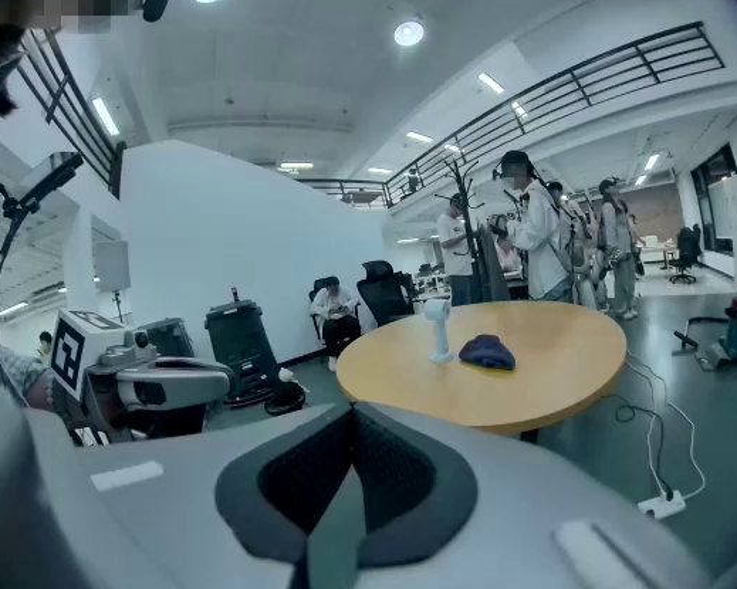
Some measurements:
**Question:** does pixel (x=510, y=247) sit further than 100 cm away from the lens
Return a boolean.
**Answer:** True

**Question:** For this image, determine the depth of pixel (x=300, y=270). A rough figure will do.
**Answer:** 277 cm.

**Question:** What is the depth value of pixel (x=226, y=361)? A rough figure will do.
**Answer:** 170 cm.

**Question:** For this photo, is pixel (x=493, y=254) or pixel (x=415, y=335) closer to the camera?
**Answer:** Pixel (x=415, y=335).

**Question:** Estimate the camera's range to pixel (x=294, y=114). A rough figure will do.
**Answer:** 403 cm.

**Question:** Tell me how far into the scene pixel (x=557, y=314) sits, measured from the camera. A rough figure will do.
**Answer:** 64 cm.

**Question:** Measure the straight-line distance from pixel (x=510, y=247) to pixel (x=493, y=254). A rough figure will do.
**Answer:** 141 cm.

